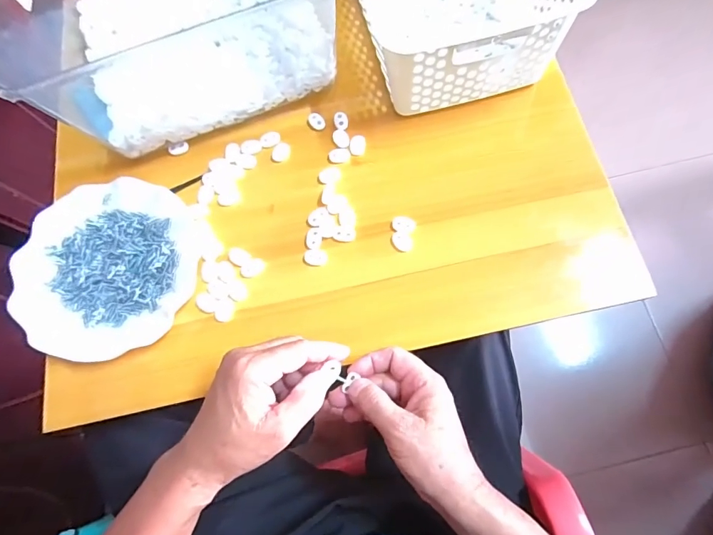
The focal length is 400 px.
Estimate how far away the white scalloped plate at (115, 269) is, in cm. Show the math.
Edge pixels: (9, 266), (198, 266)
Actual size ≈ 19.3 cm
Size in the image = 198 − 9 = 189 px
Distance = focal length × actual size ÷ size in the image = 400 × 19.3 ÷ 189 = 40.8 cm
